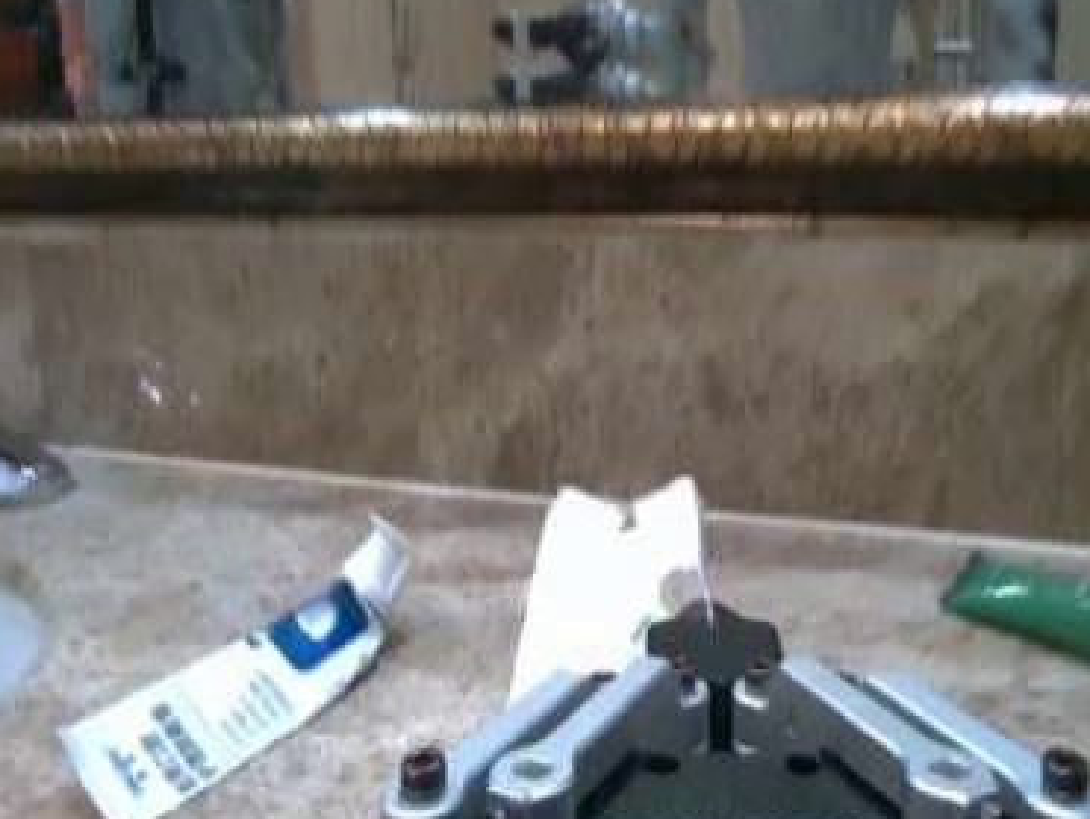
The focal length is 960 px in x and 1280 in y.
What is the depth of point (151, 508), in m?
0.600
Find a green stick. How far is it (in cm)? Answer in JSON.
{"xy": [1056, 608], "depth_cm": 42.1}
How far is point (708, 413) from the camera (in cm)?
55.2
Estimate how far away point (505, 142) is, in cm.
54.9
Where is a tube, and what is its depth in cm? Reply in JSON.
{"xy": [240, 702], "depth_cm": 39.2}
